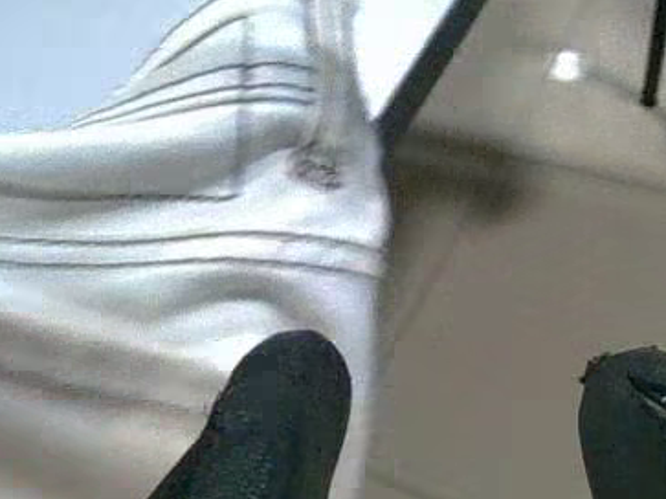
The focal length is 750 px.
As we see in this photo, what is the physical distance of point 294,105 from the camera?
0.571 feet

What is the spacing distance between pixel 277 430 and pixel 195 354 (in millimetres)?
87

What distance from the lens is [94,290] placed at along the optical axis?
0.548ft

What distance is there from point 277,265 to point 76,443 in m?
0.06

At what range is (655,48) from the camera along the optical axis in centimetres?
103.8

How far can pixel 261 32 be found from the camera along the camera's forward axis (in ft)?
0.61

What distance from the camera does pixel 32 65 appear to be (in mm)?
249

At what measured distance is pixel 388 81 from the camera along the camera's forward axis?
0.21 m

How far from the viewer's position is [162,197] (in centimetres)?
17.8

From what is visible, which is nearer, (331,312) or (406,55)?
(331,312)

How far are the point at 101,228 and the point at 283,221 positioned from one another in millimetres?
41

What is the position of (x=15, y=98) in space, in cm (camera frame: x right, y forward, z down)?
(-9.5, 23.9, -4.5)

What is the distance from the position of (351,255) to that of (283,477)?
0.10 meters

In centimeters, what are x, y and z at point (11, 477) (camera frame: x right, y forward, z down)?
(-6.2, 14.6, 4.4)

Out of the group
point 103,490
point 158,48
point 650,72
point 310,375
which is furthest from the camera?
point 650,72

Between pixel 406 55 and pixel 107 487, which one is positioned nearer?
pixel 107 487

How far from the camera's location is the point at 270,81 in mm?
177

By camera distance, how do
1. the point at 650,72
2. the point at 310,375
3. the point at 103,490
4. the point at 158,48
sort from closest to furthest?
1. the point at 310,375
2. the point at 103,490
3. the point at 158,48
4. the point at 650,72

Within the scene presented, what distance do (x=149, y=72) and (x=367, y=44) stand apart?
6.3 centimetres

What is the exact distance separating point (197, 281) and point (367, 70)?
82 millimetres

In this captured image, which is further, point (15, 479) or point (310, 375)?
point (15, 479)

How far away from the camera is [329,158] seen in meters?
0.18

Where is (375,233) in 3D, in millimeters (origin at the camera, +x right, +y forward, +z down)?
(10, 174, -3)
